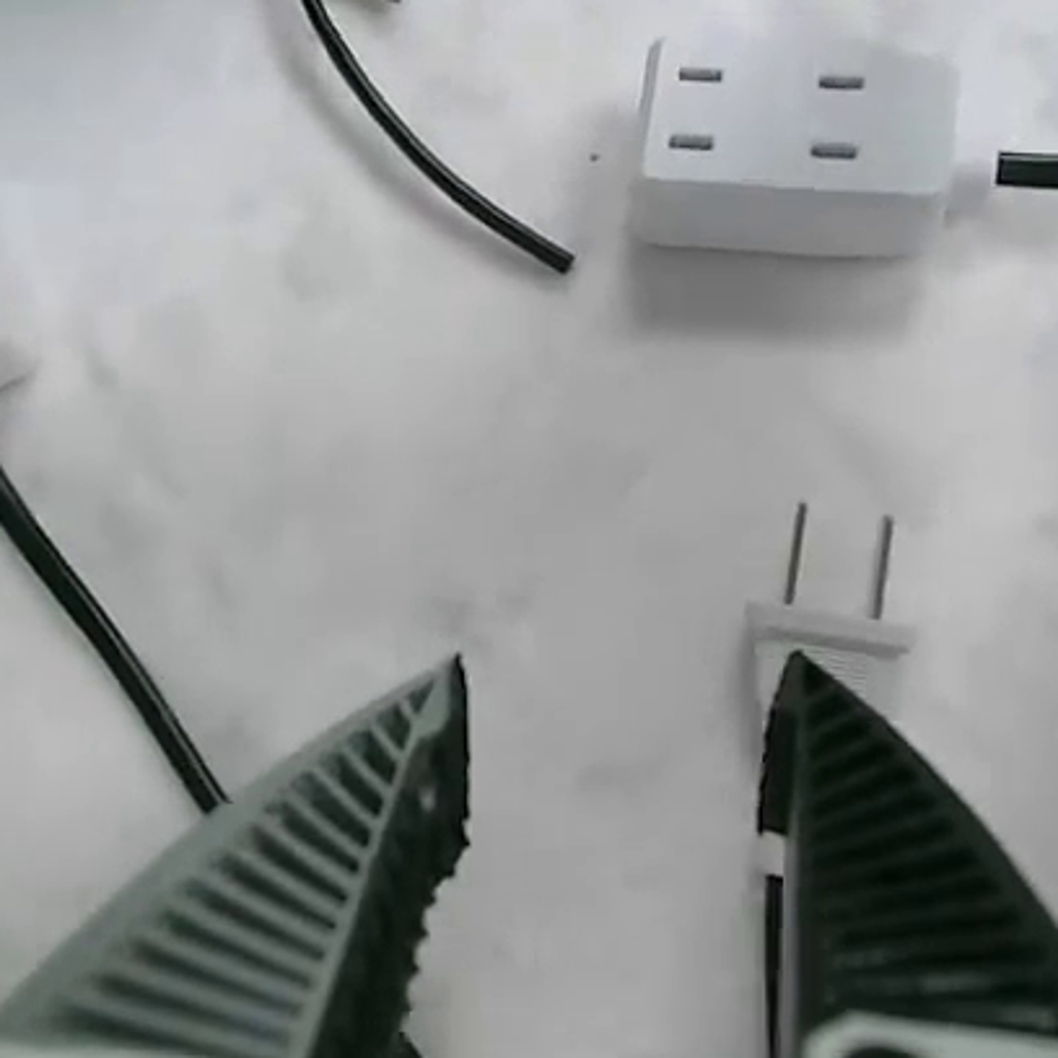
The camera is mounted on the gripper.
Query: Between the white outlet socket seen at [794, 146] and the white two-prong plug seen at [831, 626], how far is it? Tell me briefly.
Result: approx 72 millimeters
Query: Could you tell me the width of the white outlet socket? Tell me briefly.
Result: Around 31 millimeters across.
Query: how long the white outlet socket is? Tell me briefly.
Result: Estimated 47 millimeters.
